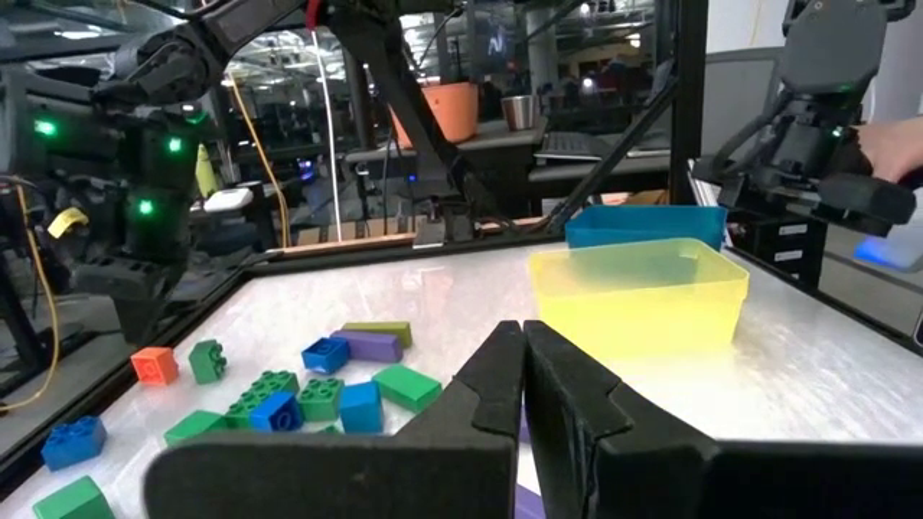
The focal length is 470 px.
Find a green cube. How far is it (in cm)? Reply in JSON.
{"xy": [411, 389], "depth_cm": 39.0}
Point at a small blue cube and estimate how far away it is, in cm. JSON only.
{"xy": [361, 397], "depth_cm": 36.8}
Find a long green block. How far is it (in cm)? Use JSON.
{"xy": [196, 420], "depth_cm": 35.8}
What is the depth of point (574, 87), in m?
3.429
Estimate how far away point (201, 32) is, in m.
0.414
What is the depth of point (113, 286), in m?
0.370
